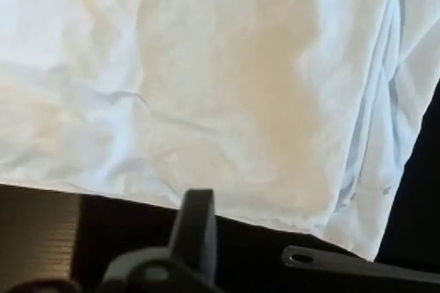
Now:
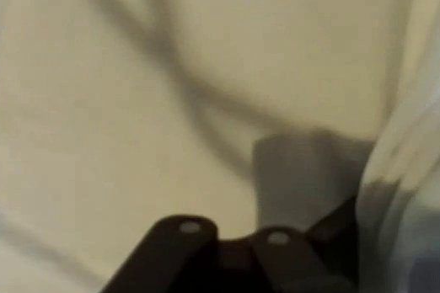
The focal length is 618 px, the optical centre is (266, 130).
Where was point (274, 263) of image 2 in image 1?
on the gripper
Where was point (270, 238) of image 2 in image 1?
on the gripper
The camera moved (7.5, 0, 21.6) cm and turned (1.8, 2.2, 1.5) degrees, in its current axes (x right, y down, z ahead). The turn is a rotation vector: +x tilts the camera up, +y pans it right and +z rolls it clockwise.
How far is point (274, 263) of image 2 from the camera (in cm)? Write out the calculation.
In image 1: it moves with the camera, so can't triangulate
Estimated depth ≈ 11.8 cm
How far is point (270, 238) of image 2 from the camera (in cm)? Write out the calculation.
In image 1: it moves with the camera, so can't triangulate
Estimated depth ≈ 12.7 cm
